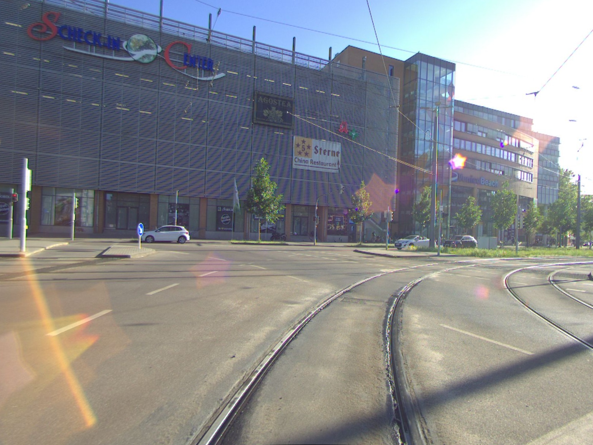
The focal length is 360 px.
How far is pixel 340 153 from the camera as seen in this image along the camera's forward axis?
49744 millimetres

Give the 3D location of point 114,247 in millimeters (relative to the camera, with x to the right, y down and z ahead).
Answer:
(-7468, 995, 15386)

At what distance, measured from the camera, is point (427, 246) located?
30.5 m

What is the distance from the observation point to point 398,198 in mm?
60985

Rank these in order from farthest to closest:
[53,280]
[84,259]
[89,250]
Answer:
[89,250], [84,259], [53,280]

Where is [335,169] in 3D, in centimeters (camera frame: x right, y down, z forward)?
(534, -690, 4947)

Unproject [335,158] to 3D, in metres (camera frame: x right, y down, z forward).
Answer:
(5.39, -8.27, 49.45)

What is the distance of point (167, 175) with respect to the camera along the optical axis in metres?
41.5

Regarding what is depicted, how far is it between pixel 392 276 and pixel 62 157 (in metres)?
38.2

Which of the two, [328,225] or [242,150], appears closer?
[242,150]

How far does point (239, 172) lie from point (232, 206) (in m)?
4.53

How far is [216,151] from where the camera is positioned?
43.4 m

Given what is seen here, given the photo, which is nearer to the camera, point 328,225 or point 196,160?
point 196,160

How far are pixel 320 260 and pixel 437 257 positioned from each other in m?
10.1

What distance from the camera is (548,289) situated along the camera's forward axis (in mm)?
10057

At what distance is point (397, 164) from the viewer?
200 ft

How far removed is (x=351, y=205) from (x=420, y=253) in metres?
25.7

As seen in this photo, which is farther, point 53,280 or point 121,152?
point 121,152

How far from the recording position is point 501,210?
35958 mm

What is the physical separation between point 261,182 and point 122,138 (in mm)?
16229

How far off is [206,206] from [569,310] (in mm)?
40304

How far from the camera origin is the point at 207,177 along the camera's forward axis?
43.0m

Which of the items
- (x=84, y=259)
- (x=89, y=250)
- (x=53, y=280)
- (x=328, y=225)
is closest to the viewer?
(x=53, y=280)
